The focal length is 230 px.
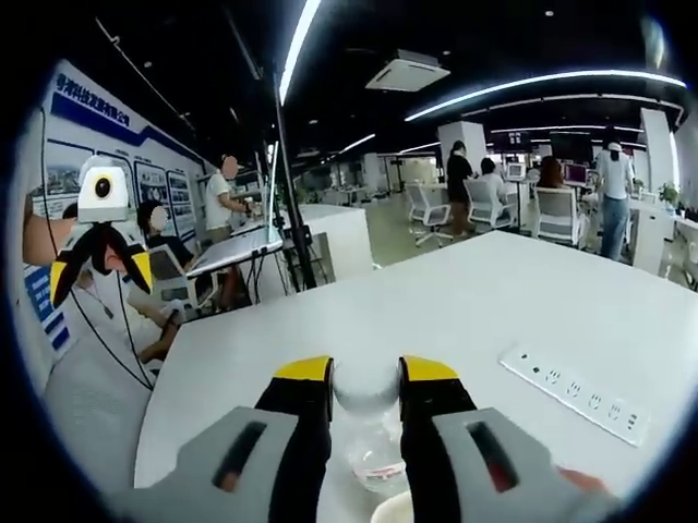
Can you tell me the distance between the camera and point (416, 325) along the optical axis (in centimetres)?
39.4

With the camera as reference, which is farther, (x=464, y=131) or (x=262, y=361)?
(x=464, y=131)

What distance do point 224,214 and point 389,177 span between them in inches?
153.16

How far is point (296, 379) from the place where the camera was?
3.08 inches

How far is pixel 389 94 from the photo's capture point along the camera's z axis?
3.585 meters

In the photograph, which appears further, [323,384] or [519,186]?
[519,186]

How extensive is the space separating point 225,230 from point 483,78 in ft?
14.811

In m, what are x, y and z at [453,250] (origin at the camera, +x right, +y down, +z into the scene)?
(0.311, -0.010, 0.742)

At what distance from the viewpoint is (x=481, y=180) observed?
91.28 inches

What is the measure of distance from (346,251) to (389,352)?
1.776 m

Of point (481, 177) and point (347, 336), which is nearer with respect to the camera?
point (347, 336)

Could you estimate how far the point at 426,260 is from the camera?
683 mm

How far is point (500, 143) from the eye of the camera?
278.0 centimetres

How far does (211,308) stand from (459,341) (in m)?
1.810

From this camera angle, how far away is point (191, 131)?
3.028m

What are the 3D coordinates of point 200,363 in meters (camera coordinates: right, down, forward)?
(-0.315, 0.216, 0.327)

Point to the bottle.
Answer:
[372,455]

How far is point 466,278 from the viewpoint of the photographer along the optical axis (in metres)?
0.529

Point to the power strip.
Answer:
(572,394)
